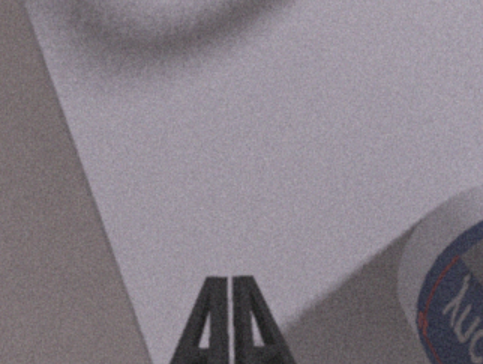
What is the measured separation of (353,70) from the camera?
14.9 cm

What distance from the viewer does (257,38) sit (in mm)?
144

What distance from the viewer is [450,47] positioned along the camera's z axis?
148mm

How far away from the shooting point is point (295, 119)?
0.501 ft

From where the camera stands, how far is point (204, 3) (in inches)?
5.49

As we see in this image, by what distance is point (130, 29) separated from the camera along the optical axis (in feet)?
0.461

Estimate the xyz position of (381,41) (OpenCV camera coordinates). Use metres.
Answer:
(0.033, -0.034, 0.146)

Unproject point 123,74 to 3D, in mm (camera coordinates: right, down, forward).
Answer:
(-28, -25, 145)

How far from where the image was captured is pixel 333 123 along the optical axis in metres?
0.154

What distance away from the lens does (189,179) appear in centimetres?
15.7

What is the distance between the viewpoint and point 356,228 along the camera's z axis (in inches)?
6.53
